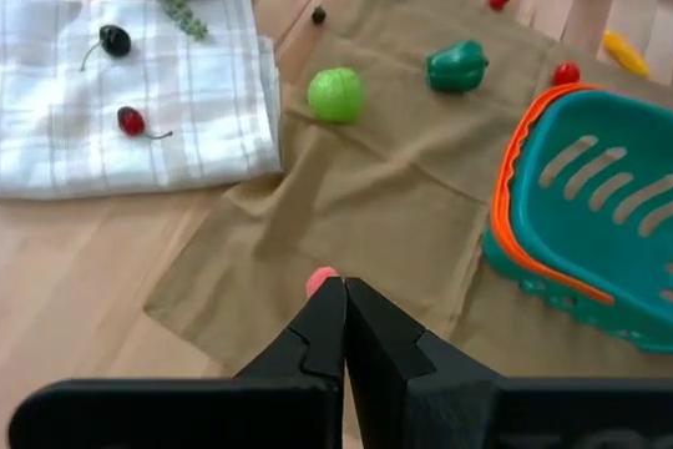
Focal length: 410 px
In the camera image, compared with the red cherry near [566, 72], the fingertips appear lower.
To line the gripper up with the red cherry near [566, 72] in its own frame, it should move 25.1 cm to the right and 6.5 cm up.
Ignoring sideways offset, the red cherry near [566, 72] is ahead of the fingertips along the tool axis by 34.8 cm.
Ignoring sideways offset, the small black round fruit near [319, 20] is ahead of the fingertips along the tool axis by 37.0 cm.
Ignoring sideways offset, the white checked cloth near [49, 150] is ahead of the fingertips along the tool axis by 22.6 cm.
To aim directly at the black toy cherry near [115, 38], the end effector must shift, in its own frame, up.
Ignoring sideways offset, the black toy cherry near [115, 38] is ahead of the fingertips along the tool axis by 28.2 cm.
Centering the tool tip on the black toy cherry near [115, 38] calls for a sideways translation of 18.1 cm to the left.
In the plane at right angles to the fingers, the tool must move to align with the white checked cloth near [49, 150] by 22.3 cm to the left and 0.4 cm up.
